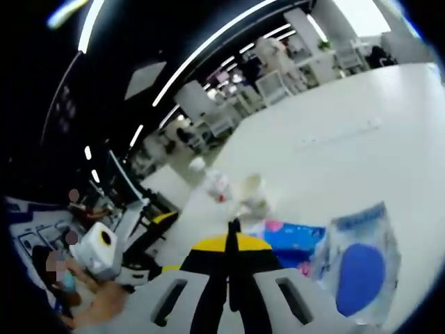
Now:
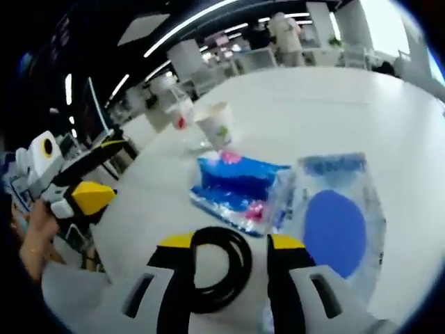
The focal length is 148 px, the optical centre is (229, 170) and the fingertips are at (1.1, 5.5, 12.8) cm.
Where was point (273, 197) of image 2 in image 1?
[314, 258]
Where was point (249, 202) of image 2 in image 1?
[297, 265]
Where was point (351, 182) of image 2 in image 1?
[374, 230]
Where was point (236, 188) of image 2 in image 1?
[283, 254]
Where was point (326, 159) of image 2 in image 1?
[353, 218]
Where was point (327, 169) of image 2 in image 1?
[354, 223]
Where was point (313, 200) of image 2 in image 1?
[345, 253]
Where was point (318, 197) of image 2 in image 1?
[348, 250]
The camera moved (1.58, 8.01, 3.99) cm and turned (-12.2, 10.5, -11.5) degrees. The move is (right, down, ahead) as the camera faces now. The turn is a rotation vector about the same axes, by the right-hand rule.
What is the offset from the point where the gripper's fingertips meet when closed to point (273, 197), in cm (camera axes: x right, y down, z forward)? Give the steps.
Same point in image 1: (314, 258)
Lens distortion: too large to triangulate
Depth ≈ 15.3 cm
Right of the camera ≈ 4.7 cm
Down from the camera ≈ 3.0 cm
From the fingertips = (right, down, depth) - fingertips = (4.7, 3.0, 15.3) - (1.1, 5.5, 12.8) = (3.6, -2.5, 2.5) cm
Between the fingers? no
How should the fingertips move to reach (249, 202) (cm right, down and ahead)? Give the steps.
Same point in image 1: (297, 265)
Lens distortion: too large to triangulate
Depth ≈ 18.5 cm
Right of the camera = (x - centre x) * depth / focal length = (249 - 229) * 18.5 / 148 = 2.5 cm
Down from the camera = (y - centre y) * depth / focal length = (202 - 170) * 18.5 / 148 = 4.0 cm
From the fingertips = (right, down, depth) - fingertips = (2.5, 4.0, 18.5) - (1.1, 5.5, 12.8) = (1.4, -1.5, 5.7) cm
Between the fingers? no
